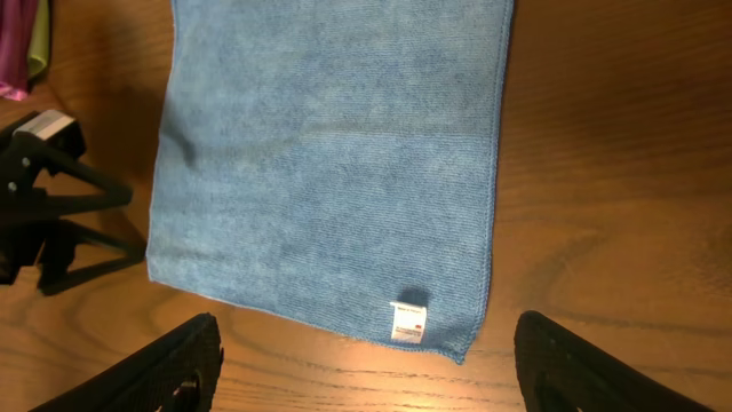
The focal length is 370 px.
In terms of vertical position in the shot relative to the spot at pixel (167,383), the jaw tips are further up.
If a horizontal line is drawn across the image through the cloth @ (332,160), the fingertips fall below it.
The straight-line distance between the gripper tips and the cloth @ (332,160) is 19 cm.
